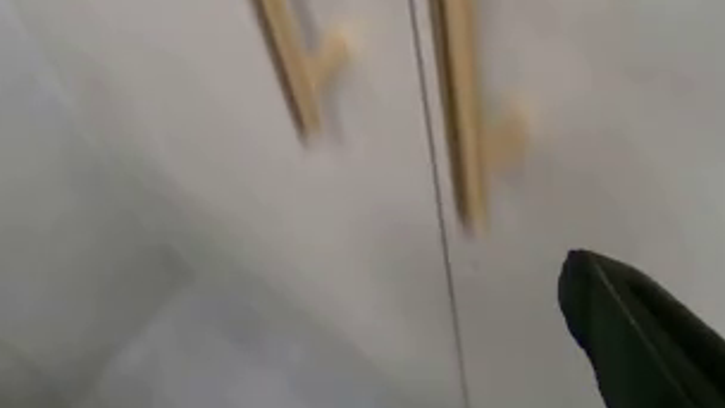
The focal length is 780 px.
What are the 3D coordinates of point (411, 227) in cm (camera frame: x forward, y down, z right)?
(42.6, 1.3, 2.4)

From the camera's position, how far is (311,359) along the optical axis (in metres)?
0.888

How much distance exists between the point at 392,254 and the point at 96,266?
1.572 feet

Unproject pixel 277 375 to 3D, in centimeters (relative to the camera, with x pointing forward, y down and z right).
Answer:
(88.3, 19.6, -9.7)

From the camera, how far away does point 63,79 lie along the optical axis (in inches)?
26.60

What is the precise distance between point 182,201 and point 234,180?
0.170m

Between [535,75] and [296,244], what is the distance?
1.041ft

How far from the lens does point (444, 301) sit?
47.3 cm

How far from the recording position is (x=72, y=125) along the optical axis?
72.7 cm

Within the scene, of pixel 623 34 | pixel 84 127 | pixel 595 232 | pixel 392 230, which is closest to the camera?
pixel 623 34

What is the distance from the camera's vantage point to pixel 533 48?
0.274 meters

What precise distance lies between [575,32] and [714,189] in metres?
0.068

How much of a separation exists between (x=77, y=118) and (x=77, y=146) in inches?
1.28

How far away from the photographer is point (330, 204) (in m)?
0.472

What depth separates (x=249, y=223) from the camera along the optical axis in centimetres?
61.2

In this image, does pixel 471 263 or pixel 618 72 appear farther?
pixel 471 263

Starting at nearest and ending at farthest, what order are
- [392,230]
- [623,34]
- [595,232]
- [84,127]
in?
[623,34]
[595,232]
[392,230]
[84,127]

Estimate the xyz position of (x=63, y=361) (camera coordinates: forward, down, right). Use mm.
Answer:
(858, 182, -347)

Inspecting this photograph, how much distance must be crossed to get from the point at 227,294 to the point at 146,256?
4.73 inches

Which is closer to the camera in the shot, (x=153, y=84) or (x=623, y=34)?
(x=623, y=34)

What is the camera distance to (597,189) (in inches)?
12.21

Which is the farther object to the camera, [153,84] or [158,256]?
[158,256]

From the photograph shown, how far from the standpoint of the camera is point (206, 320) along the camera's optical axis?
0.938 m
